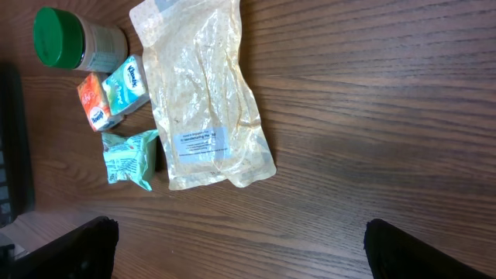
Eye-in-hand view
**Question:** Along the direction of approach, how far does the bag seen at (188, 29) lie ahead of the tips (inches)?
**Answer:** approximately 8.0 inches

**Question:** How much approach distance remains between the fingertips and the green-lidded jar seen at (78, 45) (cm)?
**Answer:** approximately 23.1 centimeters

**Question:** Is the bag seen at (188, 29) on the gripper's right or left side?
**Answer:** left

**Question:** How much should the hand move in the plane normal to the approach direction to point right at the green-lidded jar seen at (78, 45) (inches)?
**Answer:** left by 7.6 inches; up by 1.9 inches

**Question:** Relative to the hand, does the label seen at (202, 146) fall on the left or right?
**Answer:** left

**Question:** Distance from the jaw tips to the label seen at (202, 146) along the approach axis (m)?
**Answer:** approximately 0.163 meters

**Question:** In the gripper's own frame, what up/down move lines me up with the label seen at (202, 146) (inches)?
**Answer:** down by 1.8 inches

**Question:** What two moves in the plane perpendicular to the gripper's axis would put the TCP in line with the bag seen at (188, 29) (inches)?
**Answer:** left by 2.3 inches; up by 2.6 inches

